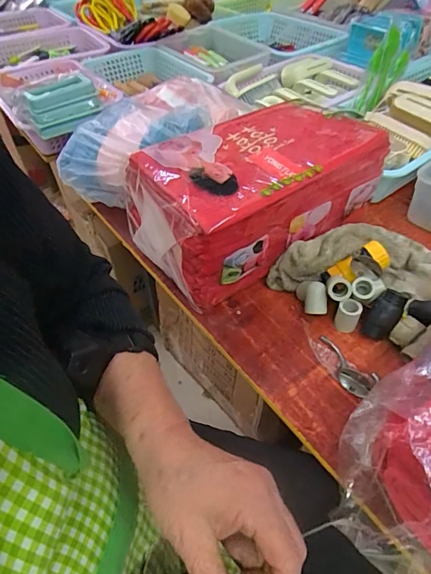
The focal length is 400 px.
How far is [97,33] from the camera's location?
44.63 inches

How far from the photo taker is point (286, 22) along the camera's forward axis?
1.173 m

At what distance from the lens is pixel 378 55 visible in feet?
2.643

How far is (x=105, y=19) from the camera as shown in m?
1.201

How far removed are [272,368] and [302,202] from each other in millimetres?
211

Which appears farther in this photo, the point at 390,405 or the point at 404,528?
the point at 390,405

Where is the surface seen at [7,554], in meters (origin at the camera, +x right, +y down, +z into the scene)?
(-0.100, 0.129, 0.191)

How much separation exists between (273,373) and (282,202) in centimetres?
20.3

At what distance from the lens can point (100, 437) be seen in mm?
314

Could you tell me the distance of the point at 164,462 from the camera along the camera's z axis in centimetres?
25.7

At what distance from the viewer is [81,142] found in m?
0.667

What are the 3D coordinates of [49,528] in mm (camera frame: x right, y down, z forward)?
(-88, 128, 210)

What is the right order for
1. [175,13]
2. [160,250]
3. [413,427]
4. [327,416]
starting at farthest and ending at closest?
[175,13] > [160,250] > [327,416] > [413,427]

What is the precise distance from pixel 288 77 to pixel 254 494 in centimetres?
88.4

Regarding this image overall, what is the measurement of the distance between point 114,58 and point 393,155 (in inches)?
31.25

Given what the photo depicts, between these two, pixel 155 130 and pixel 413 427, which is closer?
pixel 413 427

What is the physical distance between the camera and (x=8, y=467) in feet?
0.646

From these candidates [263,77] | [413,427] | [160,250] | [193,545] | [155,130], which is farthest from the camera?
[263,77]

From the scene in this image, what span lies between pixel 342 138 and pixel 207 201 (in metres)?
0.232

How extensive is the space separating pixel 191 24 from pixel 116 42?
255mm

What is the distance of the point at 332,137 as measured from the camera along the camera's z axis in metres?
0.547

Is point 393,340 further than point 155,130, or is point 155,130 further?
point 155,130

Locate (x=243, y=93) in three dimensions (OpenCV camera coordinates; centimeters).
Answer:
(6.0, -41.5, 86.0)
